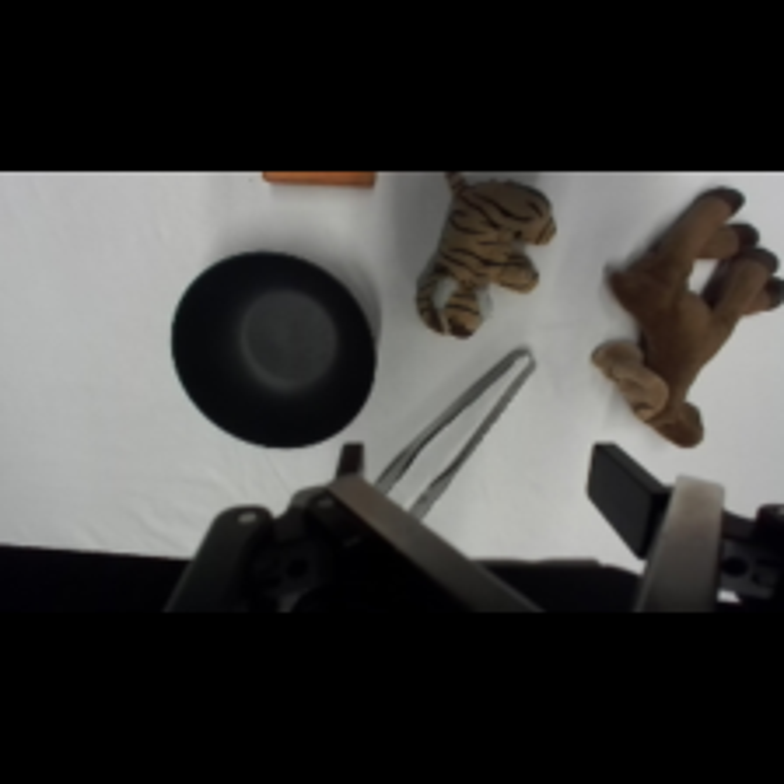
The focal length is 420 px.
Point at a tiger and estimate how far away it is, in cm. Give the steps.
Pixel: (484, 229)
Opposite edges: (438, 249), (537, 273)
Size in the image = √((537 − 438)² + (273 − 249)²) = 102 px
Physical size ≈ 8.6 cm
Depth = focal length × physical size ÷ size in the image = 420 × 8.6 ÷ 102 = 35.4 cm
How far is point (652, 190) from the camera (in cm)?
37.7
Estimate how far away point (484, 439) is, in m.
0.47
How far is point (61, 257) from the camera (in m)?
0.40
